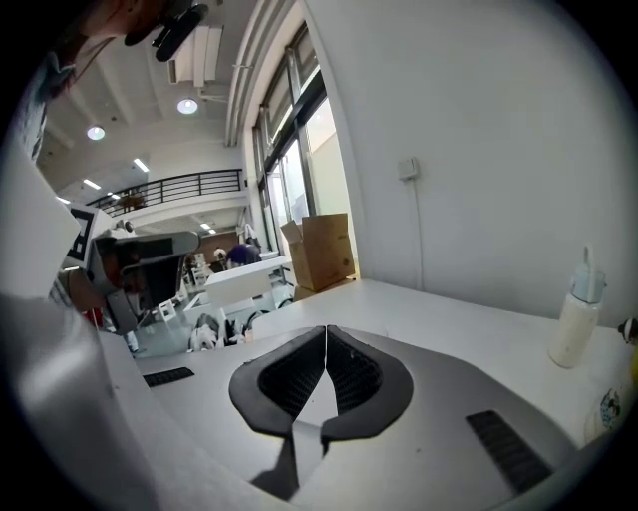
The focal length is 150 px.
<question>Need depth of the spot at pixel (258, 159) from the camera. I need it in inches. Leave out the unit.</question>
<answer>139.7</answer>
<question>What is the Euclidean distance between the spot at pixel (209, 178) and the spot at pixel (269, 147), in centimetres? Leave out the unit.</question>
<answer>314.5</answer>
